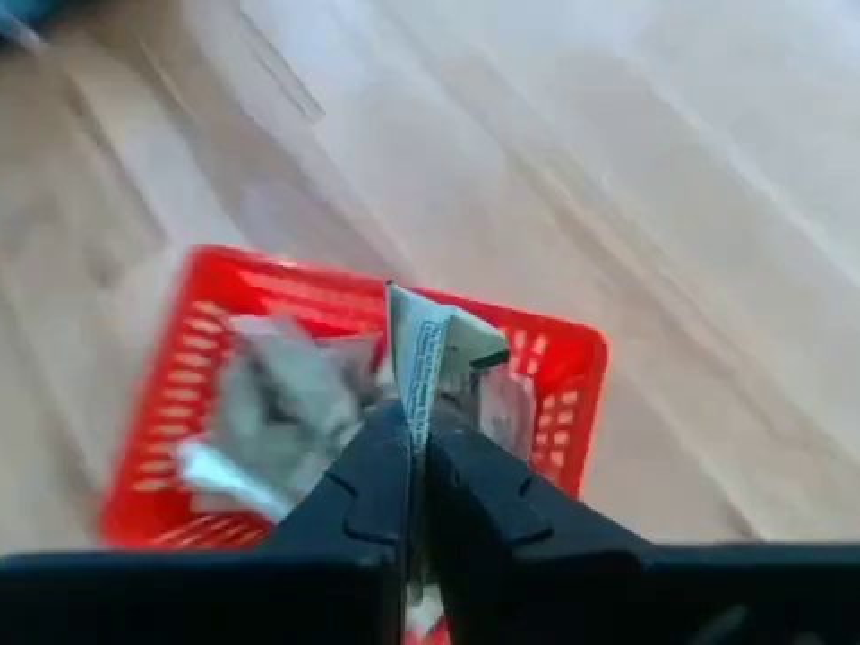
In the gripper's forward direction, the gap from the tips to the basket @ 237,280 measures 5.2 in.
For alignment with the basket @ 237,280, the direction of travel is left.
